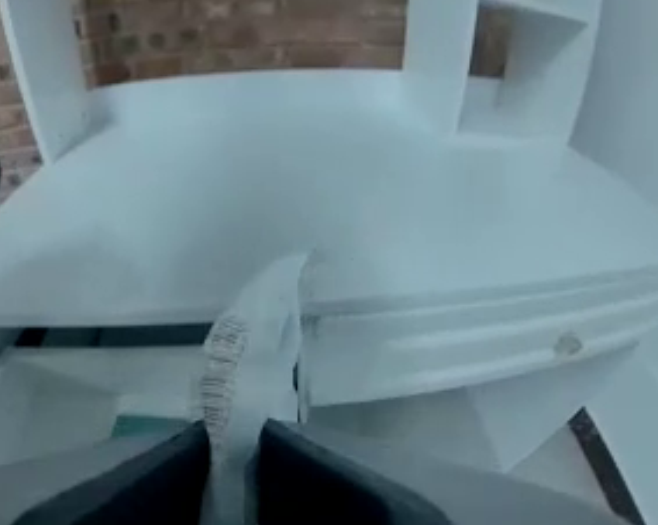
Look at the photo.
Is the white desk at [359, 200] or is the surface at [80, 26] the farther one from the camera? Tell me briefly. the surface at [80, 26]
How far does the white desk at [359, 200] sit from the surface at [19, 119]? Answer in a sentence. They're about 88.2 cm apart.
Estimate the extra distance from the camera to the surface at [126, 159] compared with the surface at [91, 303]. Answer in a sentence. The gap is 22.8 cm.
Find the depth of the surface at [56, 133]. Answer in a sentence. It's about 47.9 cm away.
